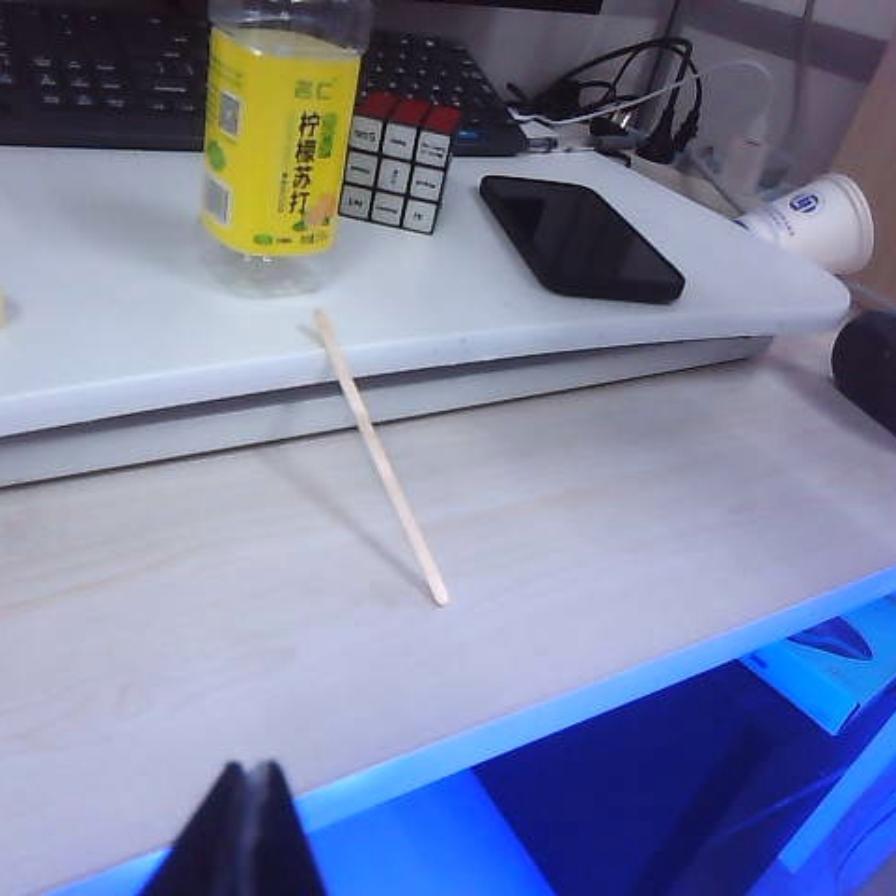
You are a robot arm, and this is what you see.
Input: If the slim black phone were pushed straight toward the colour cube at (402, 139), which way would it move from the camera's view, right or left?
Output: Left
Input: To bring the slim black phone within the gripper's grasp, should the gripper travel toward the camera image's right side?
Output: Yes
